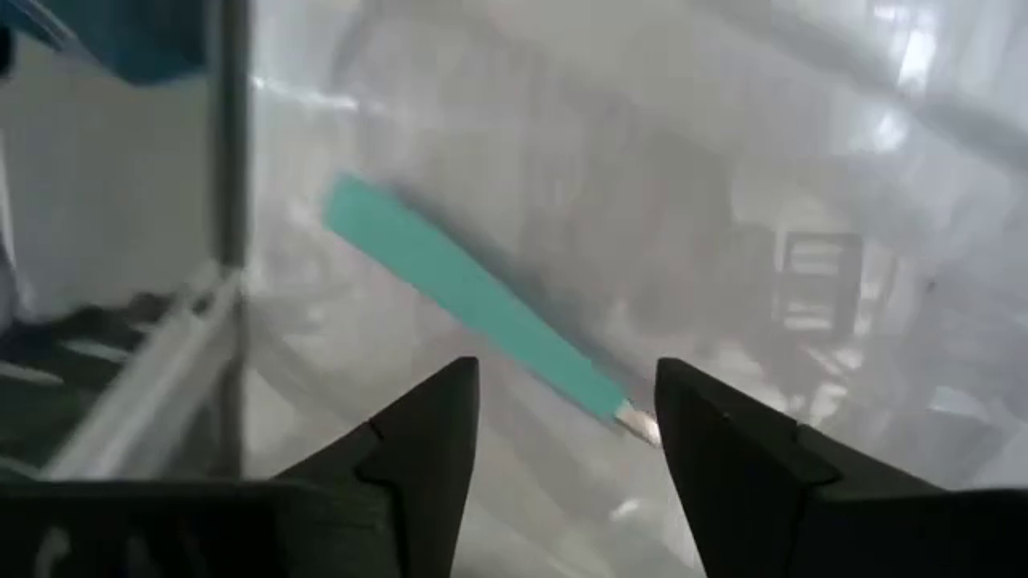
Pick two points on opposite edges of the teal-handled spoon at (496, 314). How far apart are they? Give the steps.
Actual size ≈ 1.6 cm
Endpoints: (483, 333), (513, 292)
Size in the image = √((513 − 483)² + (333 − 292)²) = 51 px
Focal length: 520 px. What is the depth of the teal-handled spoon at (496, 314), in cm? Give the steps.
Depth = focal length × actual size / size in the image = 520 × 1.6 / 51 = 16.3 cm
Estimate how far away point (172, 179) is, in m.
0.197
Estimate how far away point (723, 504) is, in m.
0.077
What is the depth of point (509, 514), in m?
0.188
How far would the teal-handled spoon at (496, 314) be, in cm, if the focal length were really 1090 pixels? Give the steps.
Depth = focal length × actual size / size in the image = 1090 × 1.6 / 51 = 34.2 cm
